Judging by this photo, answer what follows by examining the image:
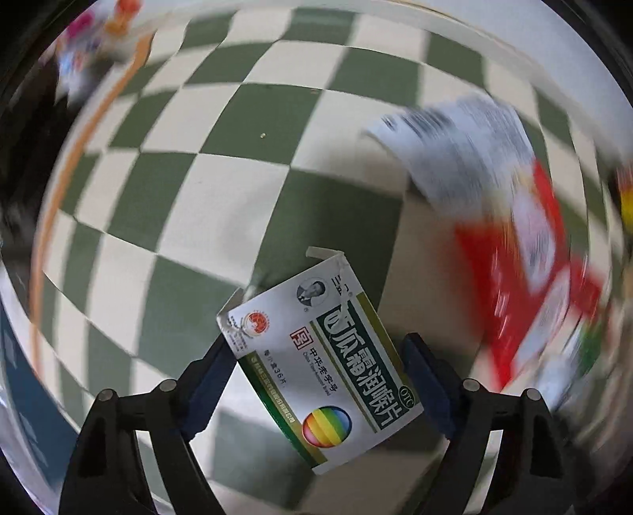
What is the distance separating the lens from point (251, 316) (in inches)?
3.90

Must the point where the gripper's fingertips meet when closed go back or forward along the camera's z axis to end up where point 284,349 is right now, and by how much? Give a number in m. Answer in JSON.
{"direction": "back", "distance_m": 0.033}

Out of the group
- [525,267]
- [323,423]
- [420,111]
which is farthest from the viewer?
[420,111]

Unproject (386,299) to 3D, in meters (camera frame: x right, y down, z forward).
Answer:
(0.037, 0.016, 0.123)

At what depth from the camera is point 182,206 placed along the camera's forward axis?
13.5 cm

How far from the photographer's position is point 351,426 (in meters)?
0.092

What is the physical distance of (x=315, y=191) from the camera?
0.132 metres

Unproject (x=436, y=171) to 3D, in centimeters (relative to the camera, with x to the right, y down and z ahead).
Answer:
(7.6, -6.2, 13.1)

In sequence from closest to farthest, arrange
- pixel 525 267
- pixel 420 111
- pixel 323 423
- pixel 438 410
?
pixel 438 410
pixel 323 423
pixel 525 267
pixel 420 111

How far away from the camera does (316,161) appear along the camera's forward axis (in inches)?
5.30

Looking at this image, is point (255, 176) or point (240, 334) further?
point (255, 176)

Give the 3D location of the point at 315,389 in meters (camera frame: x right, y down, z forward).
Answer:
(-0.001, 0.052, 0.095)

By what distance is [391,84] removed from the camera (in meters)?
0.142

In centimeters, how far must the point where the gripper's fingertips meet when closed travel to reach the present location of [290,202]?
7.4

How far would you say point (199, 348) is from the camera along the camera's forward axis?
123 millimetres

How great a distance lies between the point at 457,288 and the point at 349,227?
2.85 inches

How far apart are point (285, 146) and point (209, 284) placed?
0.095m

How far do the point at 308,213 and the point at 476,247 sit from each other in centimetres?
10.1

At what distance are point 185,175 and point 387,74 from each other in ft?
0.577

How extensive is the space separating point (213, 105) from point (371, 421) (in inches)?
9.14

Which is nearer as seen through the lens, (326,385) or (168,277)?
(326,385)

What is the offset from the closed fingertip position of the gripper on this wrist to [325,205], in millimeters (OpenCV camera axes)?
(5, -71, 1)

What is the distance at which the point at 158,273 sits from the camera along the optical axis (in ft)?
0.425

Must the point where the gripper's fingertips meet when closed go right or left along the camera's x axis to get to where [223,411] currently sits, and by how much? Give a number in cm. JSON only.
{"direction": "left", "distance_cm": 5.5}

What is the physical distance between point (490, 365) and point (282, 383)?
12.7cm

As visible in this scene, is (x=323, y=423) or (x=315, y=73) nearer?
(x=323, y=423)

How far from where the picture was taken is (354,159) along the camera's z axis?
0.134 m
